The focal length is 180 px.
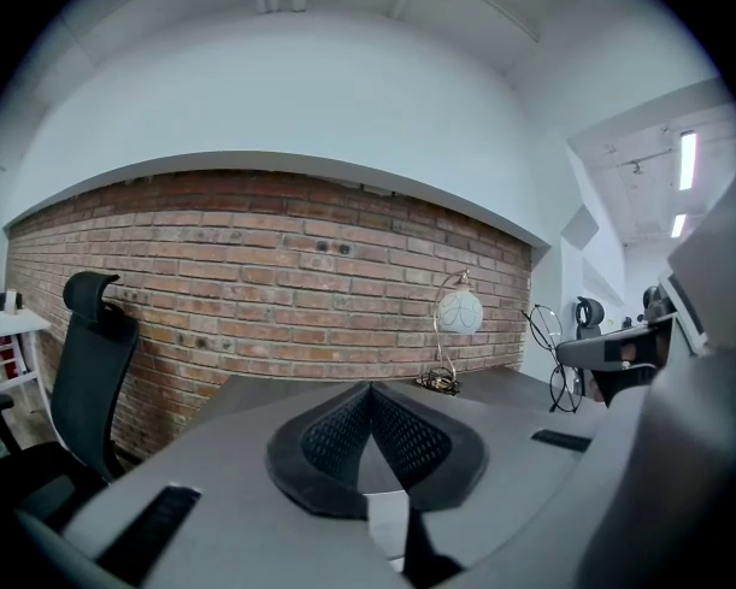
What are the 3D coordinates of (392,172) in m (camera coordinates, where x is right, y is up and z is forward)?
(0.071, 0.361, 0.479)

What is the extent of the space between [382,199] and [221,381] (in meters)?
0.860

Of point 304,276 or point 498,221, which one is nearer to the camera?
point 304,276

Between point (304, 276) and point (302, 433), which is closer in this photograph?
point (302, 433)

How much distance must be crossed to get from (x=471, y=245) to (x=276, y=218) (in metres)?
0.780

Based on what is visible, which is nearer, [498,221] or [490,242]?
[498,221]

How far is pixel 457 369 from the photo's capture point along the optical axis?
722 mm

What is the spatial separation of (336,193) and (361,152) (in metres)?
0.166

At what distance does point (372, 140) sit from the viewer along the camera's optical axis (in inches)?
18.17

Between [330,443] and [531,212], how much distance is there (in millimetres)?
1131

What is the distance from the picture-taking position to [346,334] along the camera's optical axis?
0.597 metres

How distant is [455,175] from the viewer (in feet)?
1.770

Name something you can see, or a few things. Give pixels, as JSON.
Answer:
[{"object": "case", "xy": [384, 519]}, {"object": "glasses", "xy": [543, 337]}]

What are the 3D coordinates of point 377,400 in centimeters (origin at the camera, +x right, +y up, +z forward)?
(0.5, -6.0, 9.5)

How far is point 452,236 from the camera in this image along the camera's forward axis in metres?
0.698

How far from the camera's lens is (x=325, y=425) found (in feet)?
0.217

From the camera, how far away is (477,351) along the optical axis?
0.752m

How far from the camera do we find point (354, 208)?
0.593m
